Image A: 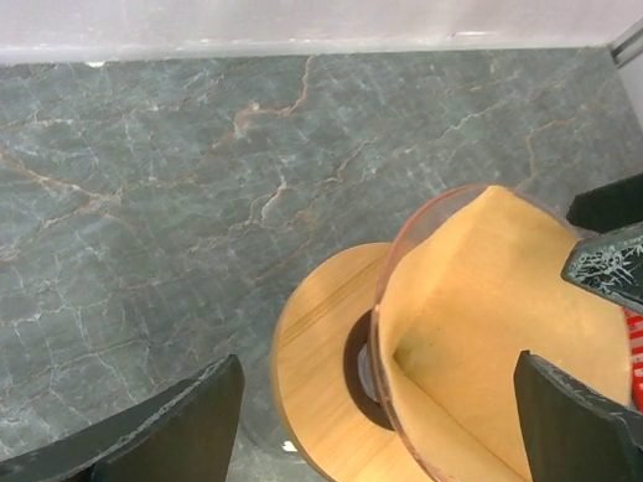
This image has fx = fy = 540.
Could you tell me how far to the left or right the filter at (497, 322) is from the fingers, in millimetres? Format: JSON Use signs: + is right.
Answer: {"right_mm": 47}
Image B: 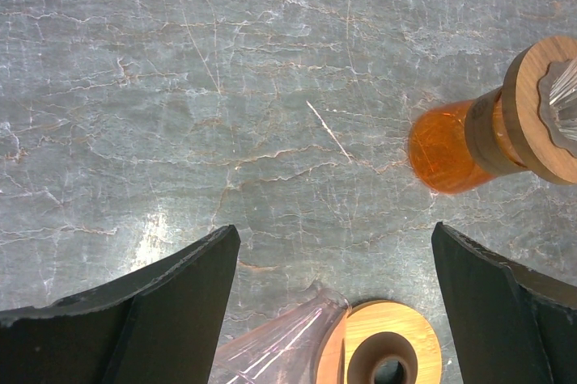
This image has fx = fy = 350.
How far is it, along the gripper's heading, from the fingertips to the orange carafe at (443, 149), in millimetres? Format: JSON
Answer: {"result_mm": 139}
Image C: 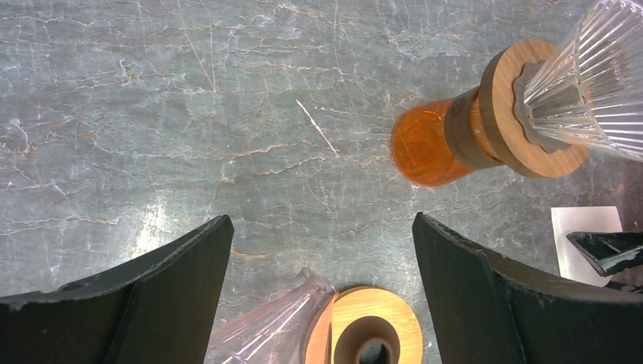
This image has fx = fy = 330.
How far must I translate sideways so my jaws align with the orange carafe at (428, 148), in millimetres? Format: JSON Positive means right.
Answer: {"right_mm": 95}
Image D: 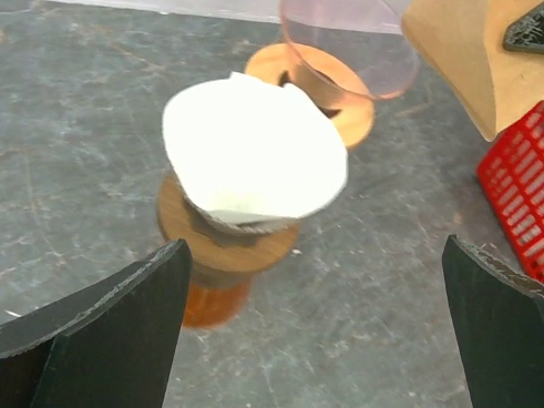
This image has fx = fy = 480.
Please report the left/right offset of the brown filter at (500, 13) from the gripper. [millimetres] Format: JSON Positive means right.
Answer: {"right_mm": 99}
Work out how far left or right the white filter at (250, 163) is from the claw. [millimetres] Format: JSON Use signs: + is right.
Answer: {"right_mm": -37}
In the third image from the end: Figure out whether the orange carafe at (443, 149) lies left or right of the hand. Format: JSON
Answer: {"result": "right"}
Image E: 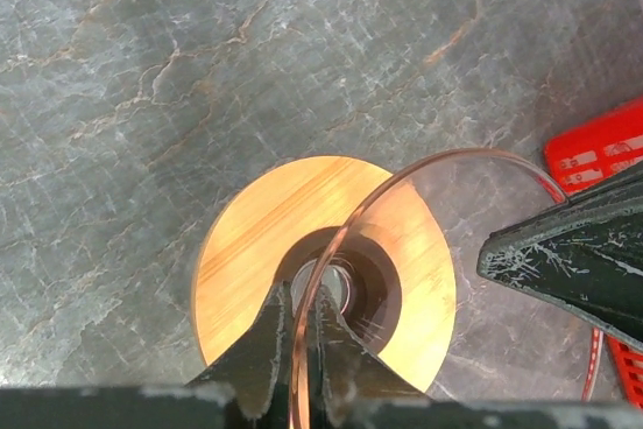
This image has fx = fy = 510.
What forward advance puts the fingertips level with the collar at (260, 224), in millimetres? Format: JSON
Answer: {"result_mm": 47}
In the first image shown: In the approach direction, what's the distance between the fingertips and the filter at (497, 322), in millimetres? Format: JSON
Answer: {"result_mm": 50}
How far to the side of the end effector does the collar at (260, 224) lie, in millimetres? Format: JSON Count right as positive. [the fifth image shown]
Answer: {"right_mm": -17}
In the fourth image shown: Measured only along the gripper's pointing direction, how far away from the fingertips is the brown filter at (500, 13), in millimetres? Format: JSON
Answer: {"result_mm": 159}
